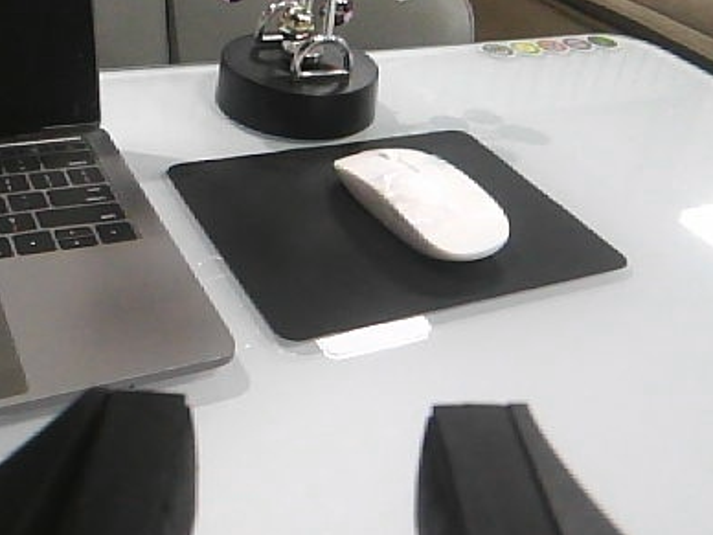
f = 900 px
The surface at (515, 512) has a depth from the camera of 9.3 cm.
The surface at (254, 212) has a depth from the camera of 48.2 cm.
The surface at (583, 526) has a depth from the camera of 9.1 cm.
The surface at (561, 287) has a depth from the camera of 46.8 cm.
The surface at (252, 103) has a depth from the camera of 55.9 cm.
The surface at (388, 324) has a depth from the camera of 42.0 cm.
